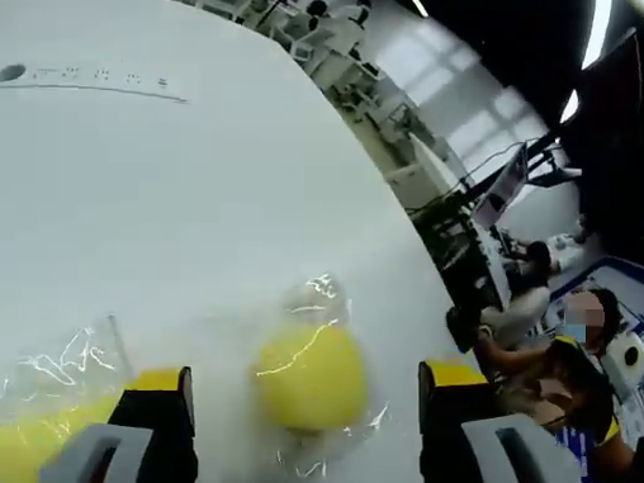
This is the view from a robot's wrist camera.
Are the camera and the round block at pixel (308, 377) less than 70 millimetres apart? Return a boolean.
False
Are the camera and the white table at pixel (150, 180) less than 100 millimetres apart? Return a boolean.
False
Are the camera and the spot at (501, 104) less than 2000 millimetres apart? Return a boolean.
False
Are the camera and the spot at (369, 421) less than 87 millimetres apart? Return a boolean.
False
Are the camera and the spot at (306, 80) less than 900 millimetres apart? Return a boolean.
True
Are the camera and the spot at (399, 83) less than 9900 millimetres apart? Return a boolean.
True
